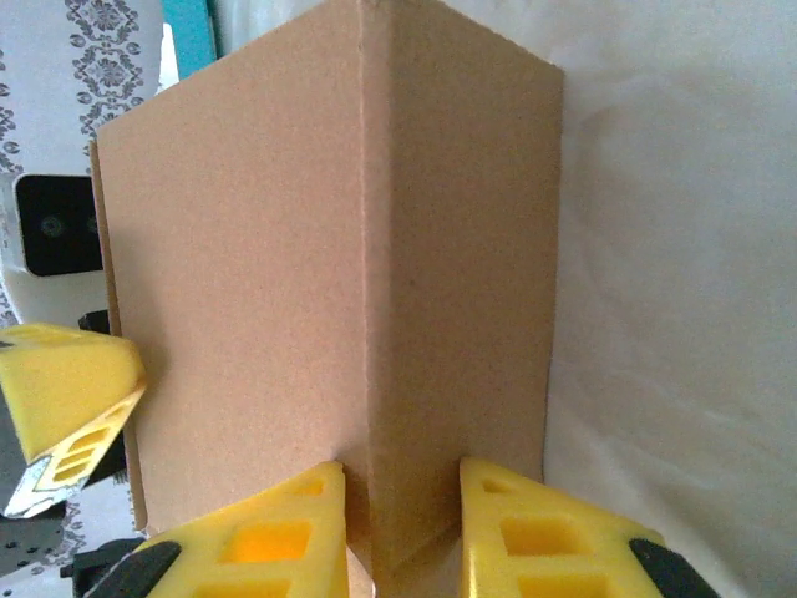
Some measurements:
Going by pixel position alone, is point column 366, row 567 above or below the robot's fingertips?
below
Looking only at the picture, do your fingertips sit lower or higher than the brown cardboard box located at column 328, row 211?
lower
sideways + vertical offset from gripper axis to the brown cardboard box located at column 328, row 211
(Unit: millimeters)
left: 12 mm, then up: 51 mm
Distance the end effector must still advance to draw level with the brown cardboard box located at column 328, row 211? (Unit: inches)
0.4 in
